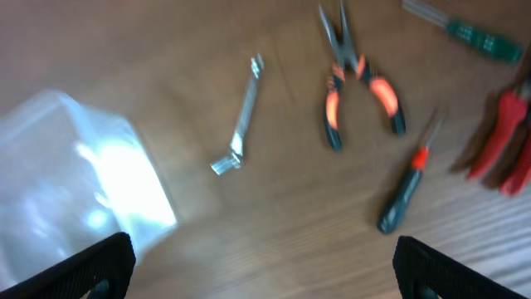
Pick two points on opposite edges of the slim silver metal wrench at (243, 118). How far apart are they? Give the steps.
True size ≈ 13.6 cm
Edges: (223, 173), (263, 67)
Size in pixels = √((263 - 223)² + (173 - 67)²) = 113 px
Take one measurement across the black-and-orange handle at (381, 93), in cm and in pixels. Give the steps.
True size ≈ 9.1 cm
Edges: (359, 59), (405, 129)
Size in pixels = √((405 - 359)² + (129 - 59)²) = 84 px
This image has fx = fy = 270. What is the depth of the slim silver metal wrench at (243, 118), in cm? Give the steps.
Distance = focal length · true size / size in pixels = 270 · 13.6 / 113 = 32.5 cm
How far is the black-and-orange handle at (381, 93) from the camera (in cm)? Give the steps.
Distance = focal length · true size / size in pixels = 270 · 9.1 / 84 = 29.2 cm
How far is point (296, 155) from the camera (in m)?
0.313
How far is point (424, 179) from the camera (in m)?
0.286
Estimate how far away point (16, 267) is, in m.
0.385
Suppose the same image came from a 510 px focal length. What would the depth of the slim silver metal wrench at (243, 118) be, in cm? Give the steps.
Distance = focal length · true size / size in pixels = 510 · 13.6 / 113 = 61.4 cm
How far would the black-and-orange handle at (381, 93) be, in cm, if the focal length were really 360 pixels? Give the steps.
Distance = focal length · true size / size in pixels = 360 · 9.1 / 84 = 39.0 cm
